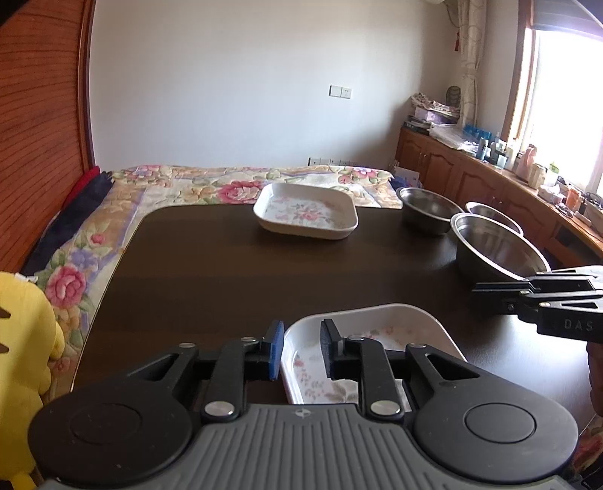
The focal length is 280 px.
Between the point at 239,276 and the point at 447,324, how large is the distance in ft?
0.746

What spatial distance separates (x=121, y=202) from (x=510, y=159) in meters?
2.096

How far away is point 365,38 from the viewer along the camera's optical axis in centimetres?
154.8

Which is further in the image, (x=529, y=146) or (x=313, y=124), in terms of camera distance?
(x=313, y=124)

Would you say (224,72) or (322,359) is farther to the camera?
(224,72)

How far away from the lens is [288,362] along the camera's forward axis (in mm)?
194

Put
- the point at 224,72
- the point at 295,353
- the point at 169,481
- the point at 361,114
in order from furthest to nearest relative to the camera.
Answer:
the point at 361,114, the point at 224,72, the point at 295,353, the point at 169,481

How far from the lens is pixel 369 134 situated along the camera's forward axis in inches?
80.32

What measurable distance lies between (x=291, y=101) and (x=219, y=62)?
1.954ft

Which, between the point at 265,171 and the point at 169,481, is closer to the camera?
the point at 169,481

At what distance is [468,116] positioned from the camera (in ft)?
5.352

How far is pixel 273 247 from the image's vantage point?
0.345 meters

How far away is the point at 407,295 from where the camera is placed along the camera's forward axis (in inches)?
11.79

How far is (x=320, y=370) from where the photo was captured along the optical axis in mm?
202

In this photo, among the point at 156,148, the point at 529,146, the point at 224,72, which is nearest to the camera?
the point at 529,146

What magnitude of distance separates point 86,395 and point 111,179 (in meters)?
1.210

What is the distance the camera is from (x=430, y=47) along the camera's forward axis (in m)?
1.618

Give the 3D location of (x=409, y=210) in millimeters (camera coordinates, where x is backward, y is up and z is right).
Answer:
(-419, 83, 164)

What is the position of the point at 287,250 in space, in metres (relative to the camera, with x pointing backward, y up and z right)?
(-0.343, 0.015, -0.021)

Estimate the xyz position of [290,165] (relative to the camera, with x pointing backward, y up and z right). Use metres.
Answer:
(-2.074, 0.746, -0.113)

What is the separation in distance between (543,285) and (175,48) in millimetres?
2149

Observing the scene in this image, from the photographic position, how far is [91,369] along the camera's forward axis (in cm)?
17.2

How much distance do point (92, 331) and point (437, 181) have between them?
1.998m
